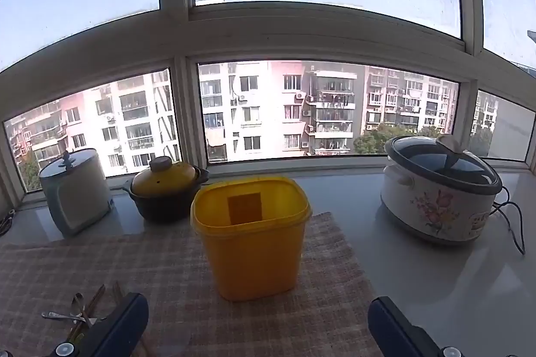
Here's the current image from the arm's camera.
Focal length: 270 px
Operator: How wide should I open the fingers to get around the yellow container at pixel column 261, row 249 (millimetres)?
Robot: The yellow container at pixel column 261, row 249: about 120 millimetres.
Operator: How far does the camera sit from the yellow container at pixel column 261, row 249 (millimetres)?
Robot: 309 millimetres or so.
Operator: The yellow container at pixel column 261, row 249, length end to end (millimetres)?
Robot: Probably 171 millimetres.
